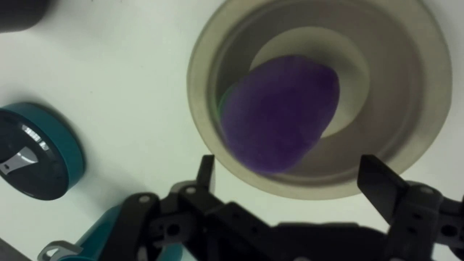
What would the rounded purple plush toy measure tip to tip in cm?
8.0 cm.

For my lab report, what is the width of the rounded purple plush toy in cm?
5.6 cm.

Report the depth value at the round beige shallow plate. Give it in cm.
16.7 cm.

